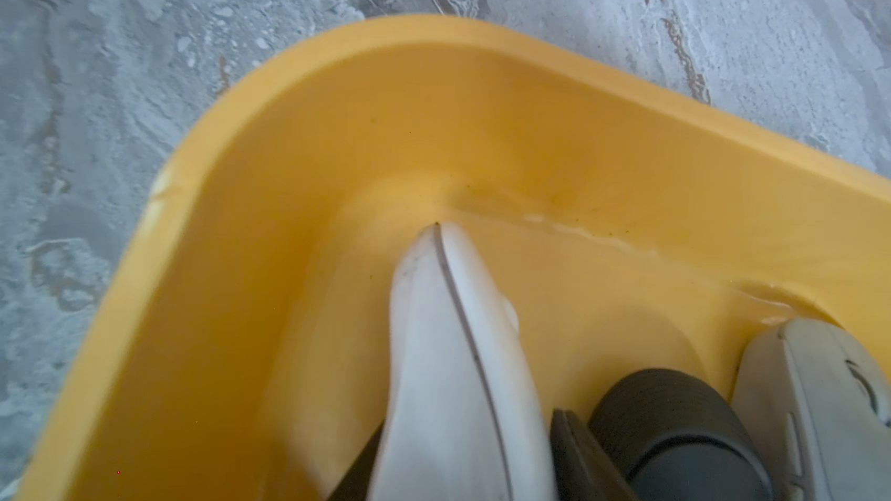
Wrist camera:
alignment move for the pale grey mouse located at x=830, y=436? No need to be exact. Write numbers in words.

right by one hundred two millimetres, down by ten millimetres

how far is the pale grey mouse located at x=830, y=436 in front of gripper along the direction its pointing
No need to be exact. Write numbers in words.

six millimetres

